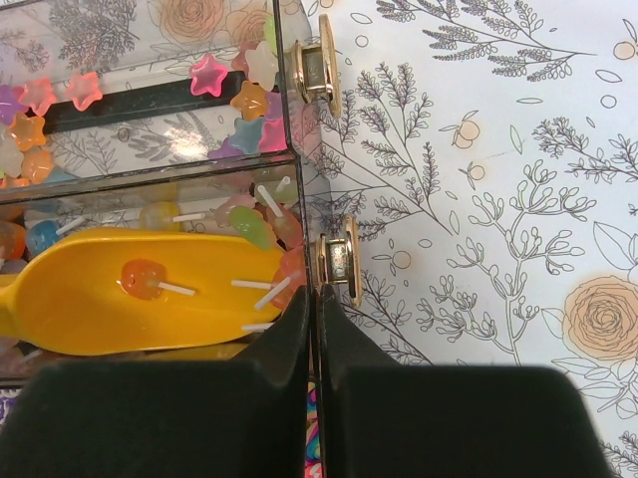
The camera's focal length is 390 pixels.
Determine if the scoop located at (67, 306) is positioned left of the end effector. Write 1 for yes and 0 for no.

1

